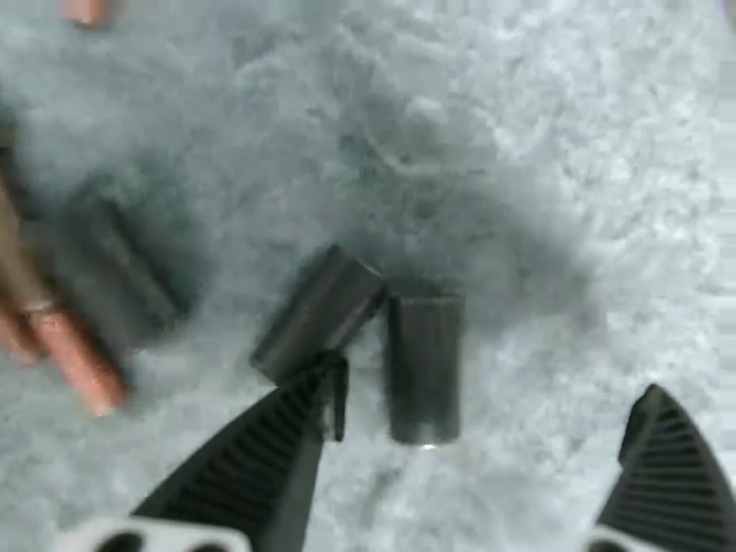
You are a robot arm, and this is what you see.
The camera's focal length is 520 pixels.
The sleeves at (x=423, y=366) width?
Just about 1.8 centimeters.
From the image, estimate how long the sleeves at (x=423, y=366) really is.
Around 3.5 centimeters, longest side.
